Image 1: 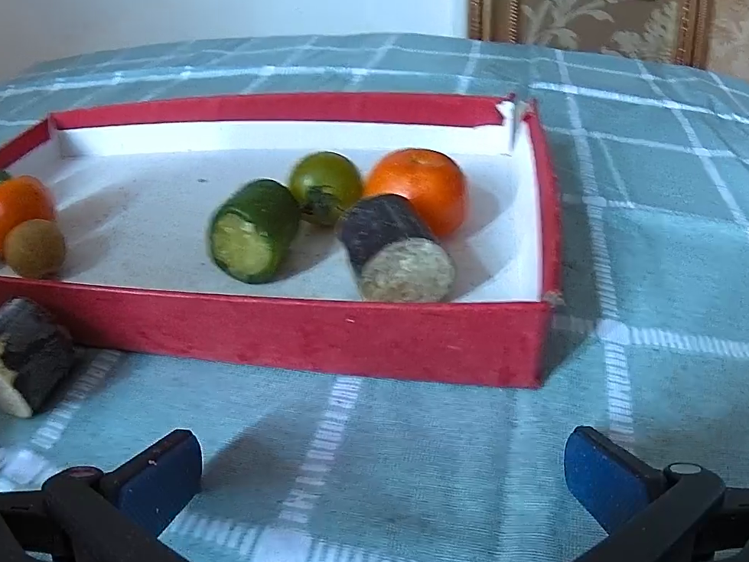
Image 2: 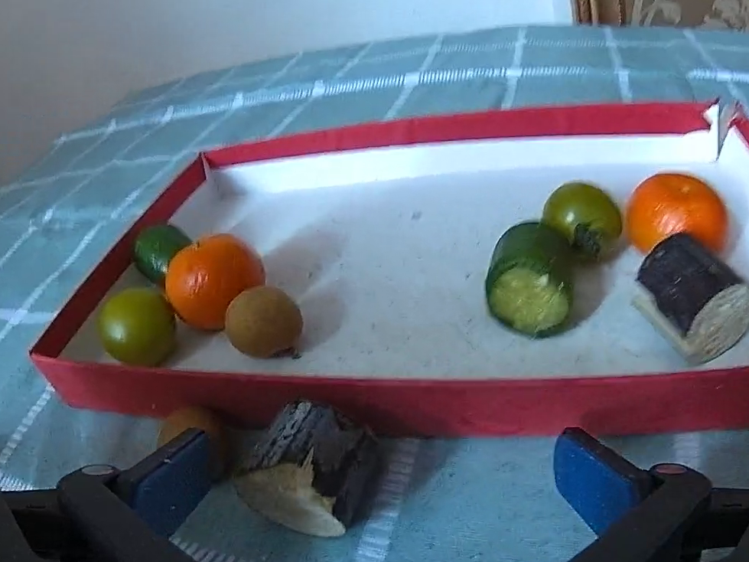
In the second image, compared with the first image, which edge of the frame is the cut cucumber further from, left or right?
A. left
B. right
A
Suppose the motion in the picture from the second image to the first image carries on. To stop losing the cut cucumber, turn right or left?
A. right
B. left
B
